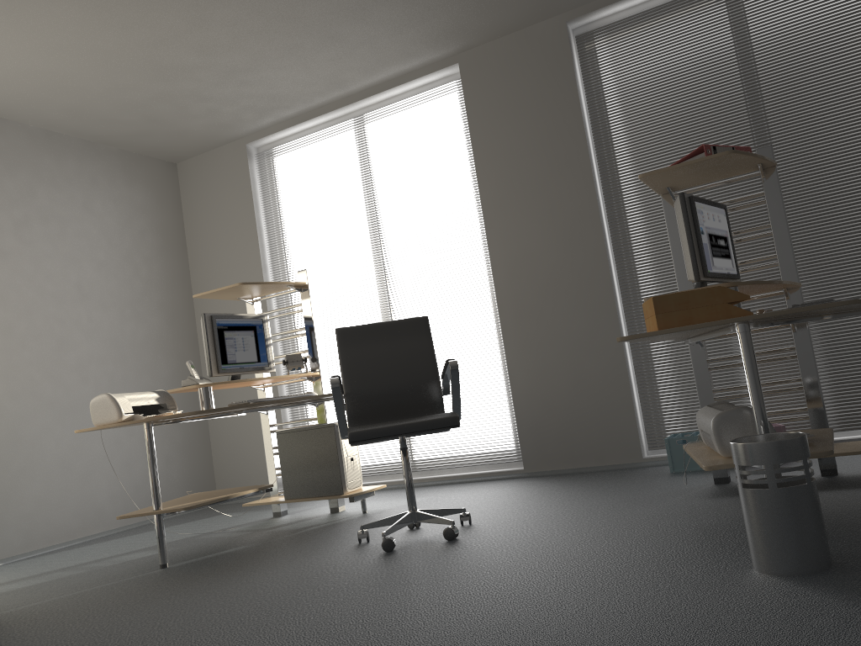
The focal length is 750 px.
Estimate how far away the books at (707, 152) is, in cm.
347.6
